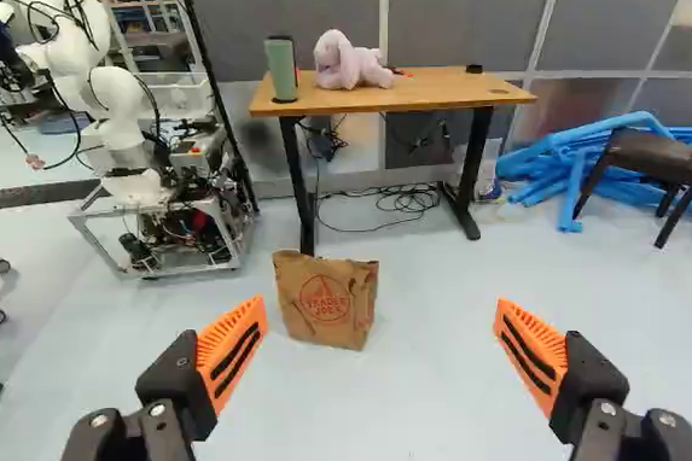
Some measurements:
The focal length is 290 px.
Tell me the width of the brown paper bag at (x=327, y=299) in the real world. 0.340m
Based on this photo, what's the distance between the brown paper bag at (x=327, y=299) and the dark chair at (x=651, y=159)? 1.620m
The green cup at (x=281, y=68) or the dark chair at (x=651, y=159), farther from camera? the dark chair
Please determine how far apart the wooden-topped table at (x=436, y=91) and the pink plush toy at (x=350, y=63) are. 0.346m
